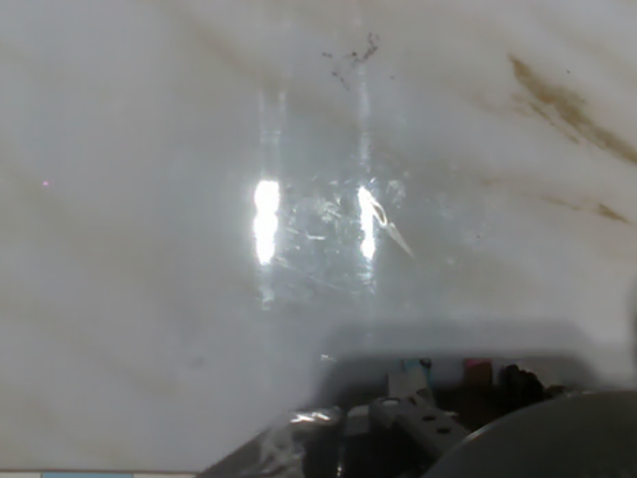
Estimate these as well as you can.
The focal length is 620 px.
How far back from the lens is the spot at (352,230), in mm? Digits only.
223
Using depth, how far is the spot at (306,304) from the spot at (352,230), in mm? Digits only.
31
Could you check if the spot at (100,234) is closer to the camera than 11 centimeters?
No
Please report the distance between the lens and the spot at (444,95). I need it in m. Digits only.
0.225
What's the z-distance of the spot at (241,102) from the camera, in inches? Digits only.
9.0
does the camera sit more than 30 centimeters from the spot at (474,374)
No
